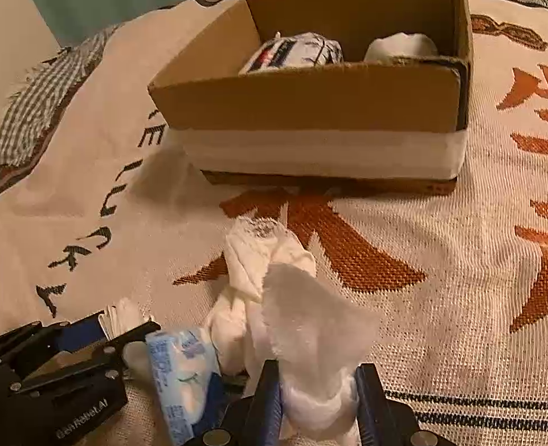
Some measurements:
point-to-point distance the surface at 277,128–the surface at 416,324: 150 millimeters
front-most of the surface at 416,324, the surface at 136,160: the surface at 416,324
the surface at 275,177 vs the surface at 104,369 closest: the surface at 104,369
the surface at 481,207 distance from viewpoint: 216 millimeters
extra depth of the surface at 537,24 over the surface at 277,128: 117 millimeters
